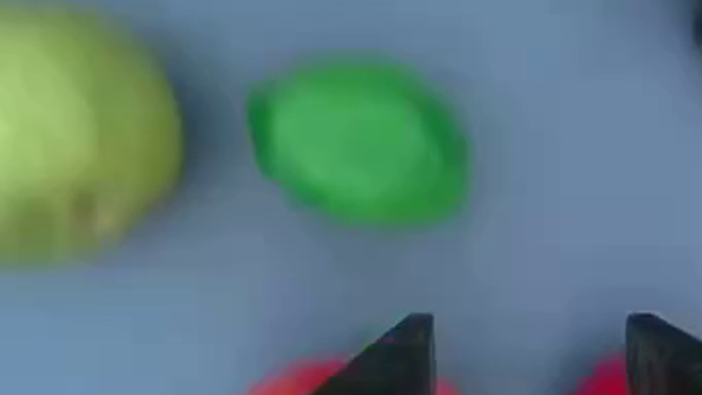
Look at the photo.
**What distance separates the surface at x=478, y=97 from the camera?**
Close to 23.6 centimetres.

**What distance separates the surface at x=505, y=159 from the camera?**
Close to 23.6 centimetres.

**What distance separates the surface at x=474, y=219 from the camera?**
Close to 23.9 centimetres.

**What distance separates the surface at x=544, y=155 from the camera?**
Close to 23.4 centimetres.

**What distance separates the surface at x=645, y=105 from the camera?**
Close to 22.7 centimetres.

